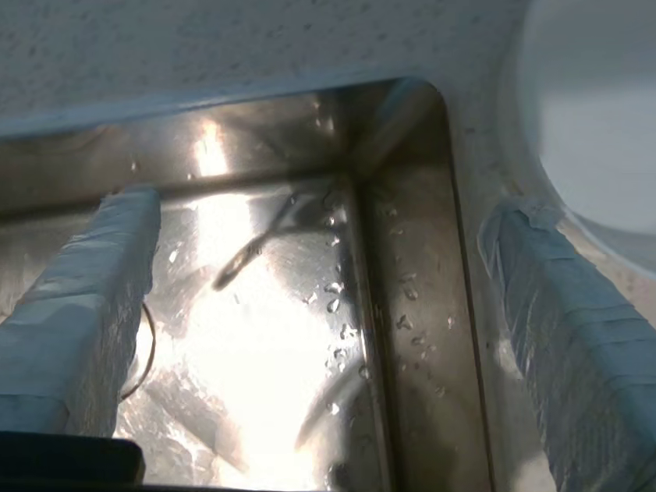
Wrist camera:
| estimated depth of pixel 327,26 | 20 cm |
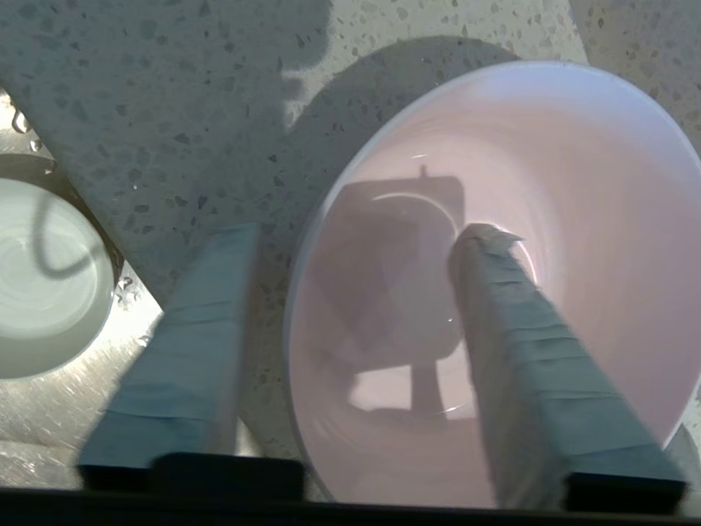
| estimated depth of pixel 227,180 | 14 cm |
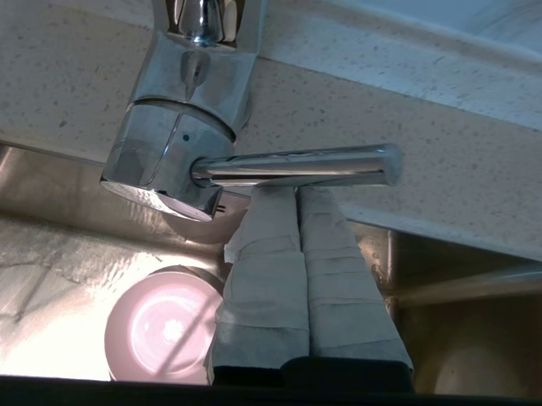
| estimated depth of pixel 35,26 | 20 cm |
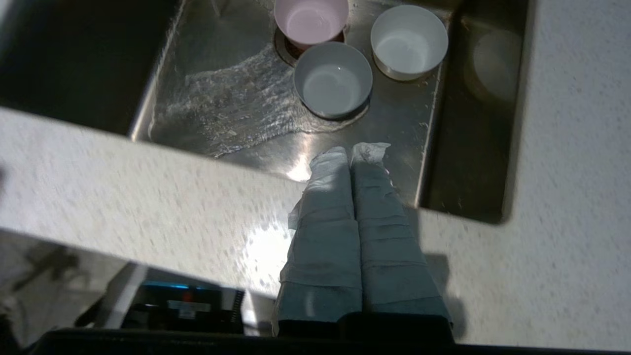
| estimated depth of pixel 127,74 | 48 cm |
